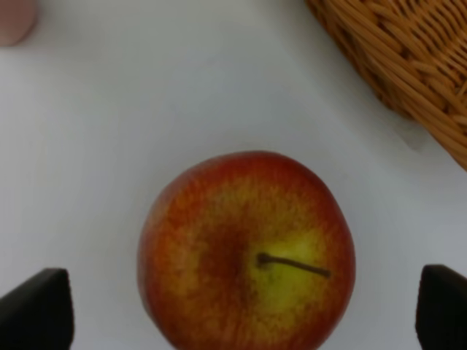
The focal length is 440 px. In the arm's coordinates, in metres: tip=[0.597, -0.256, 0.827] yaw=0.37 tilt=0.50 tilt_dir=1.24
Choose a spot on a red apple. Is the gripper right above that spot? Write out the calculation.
Red apple: pixel (244, 255)
Where the gripper would land: (229, 276)
Offset right in the picture ≈ 0.005 m
Offset up in the picture ≈ 0.005 m
Picture right, in the arm's axes = (cos(yaw), sin(yaw)) = (cos(0.37), sin(0.37)) = (0.932, 0.362)
Picture up, in the arm's axes = (-sin(yaw), cos(yaw)) = (-0.362, 0.932)
Move = offset right · picture right + offset up · picture up = 0.005 · (0.932, 0.362) + 0.005 · (-0.362, 0.932) = (0.003, 0.006) m
Goal = tip + move = (0.597, -0.256) + (0.003, 0.006) = (0.600, -0.250) m
Distance to move = √(0.003² + 0.006²) = 0.007 m
Lined up (within 0.02 m)? 0.007 < 0.02, so yes
